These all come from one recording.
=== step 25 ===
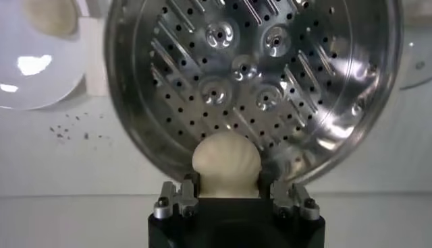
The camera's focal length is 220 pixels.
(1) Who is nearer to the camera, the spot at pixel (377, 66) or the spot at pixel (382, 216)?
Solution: Between the spot at pixel (382, 216) and the spot at pixel (377, 66), the nearer to the camera turns out to be the spot at pixel (377, 66).
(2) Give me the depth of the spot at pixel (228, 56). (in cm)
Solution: In this image, the depth of the spot at pixel (228, 56) is roughly 28.4 cm.
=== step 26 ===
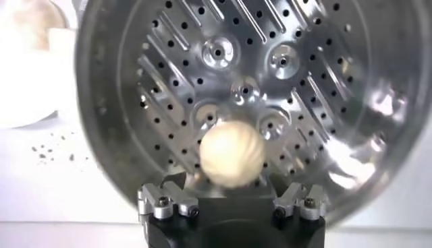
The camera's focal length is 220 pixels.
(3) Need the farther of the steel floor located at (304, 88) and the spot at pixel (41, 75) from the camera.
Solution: Of the two, the steel floor located at (304, 88) and the spot at pixel (41, 75), the farther is the spot at pixel (41, 75).
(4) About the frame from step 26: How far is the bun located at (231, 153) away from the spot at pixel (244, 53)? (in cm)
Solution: As the crow flies, the bun located at (231, 153) to the spot at pixel (244, 53) is 11.4 cm.
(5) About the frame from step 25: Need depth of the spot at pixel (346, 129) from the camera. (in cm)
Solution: The range from the camera to the spot at pixel (346, 129) is 26.7 cm.
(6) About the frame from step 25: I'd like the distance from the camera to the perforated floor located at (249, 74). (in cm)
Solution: The camera is separated from the perforated floor located at (249, 74) by 29.2 cm.
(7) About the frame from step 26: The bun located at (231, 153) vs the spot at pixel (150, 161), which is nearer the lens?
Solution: From the camera's viewpoint, the closer of the bun located at (231, 153) and the spot at pixel (150, 161) is the bun located at (231, 153).
